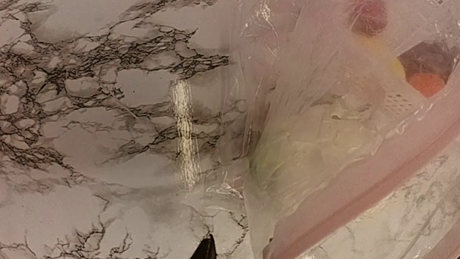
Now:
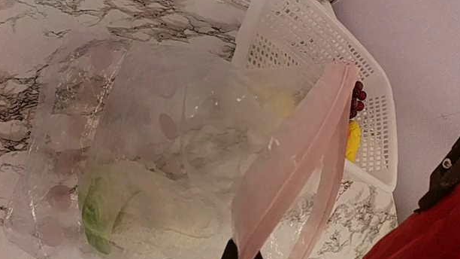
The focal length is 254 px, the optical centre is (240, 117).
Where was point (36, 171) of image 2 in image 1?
[106, 128]
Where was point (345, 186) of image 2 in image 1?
[440, 161]
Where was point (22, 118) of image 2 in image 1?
[93, 75]
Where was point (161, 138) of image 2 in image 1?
[247, 92]
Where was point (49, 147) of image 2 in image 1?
[122, 102]
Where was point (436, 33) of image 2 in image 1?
out of view
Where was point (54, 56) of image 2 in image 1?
[128, 13]
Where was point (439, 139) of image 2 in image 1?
out of view
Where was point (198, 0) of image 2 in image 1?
out of view
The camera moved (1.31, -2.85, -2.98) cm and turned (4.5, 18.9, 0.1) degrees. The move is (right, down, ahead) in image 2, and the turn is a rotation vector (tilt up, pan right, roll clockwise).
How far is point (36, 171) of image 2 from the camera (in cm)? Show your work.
Same point in image 1: (106, 128)
Lens distortion: too large to triangulate
Depth by eye ≈ 19.8 cm
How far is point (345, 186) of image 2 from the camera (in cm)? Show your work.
Same point in image 1: (440, 161)
Lens distortion: too large to triangulate
Depth by eye ≈ 45.5 cm
